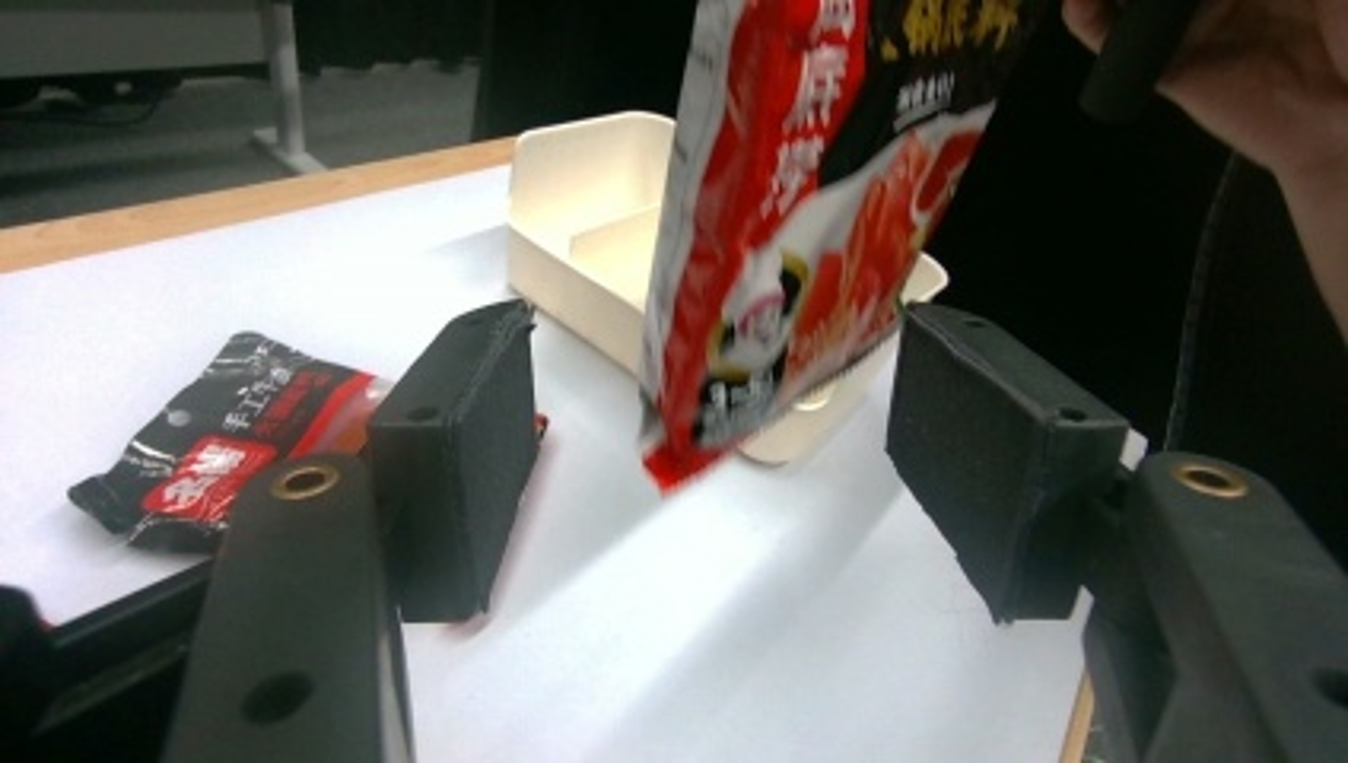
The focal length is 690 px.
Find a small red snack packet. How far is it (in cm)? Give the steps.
Pixel: (275, 405)
Opposite edges: (136, 542), (326, 363)
Size in pixels = √((326 - 136)² + (542 - 363)²) = 261 px
Real size ≈ 11.0 cm
Distance = focal length × real size / size in pixels = 690 × 11.0 / 261 = 29.1 cm
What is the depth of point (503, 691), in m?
0.246
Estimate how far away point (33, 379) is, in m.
0.295
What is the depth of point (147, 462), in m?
0.268
